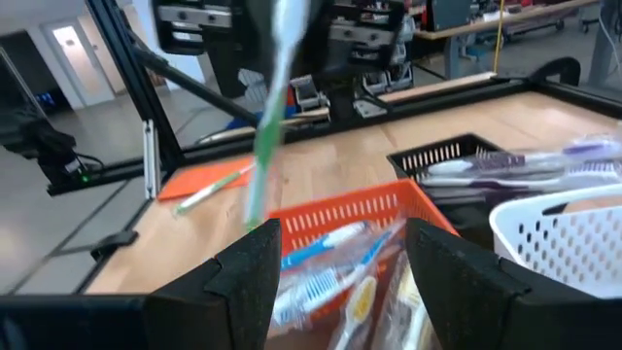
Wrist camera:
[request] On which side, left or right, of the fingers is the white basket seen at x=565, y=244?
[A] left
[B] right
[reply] B
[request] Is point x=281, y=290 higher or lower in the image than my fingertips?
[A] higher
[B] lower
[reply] B
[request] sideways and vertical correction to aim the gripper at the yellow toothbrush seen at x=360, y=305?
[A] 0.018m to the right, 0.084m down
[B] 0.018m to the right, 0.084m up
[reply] A
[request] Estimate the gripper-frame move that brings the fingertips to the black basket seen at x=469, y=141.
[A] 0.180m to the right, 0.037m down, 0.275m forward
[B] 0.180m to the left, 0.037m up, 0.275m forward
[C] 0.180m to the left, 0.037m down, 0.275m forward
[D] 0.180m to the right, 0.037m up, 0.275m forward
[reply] A
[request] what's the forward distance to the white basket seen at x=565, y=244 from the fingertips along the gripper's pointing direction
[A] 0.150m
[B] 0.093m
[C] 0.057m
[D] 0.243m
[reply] B
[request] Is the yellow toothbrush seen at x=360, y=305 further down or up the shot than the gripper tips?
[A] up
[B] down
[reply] B
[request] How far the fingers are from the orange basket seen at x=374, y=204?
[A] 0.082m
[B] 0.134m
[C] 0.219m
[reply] C
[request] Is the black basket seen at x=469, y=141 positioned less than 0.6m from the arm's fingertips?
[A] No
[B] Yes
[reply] B
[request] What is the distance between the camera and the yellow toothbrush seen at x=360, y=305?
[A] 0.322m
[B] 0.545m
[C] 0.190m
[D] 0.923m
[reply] C
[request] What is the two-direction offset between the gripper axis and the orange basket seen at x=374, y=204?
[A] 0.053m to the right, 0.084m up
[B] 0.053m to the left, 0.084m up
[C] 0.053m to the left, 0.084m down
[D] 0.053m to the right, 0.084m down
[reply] D
